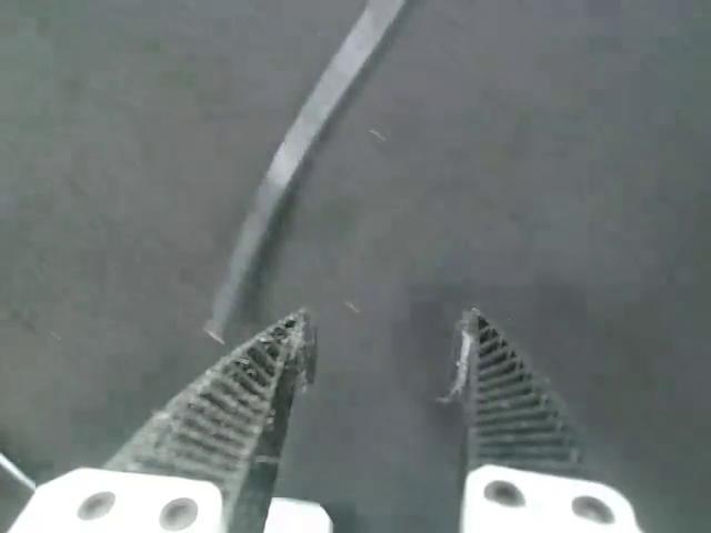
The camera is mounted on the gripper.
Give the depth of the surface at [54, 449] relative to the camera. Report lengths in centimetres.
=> approximately 18.2 centimetres
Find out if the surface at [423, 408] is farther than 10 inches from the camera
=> no
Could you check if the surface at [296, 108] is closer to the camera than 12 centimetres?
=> no
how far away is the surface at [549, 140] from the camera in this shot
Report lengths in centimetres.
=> approximately 17.1 centimetres
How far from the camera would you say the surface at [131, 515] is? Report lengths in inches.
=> approximately 2.8 inches
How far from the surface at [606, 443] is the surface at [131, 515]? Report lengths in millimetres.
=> approximately 166 millimetres
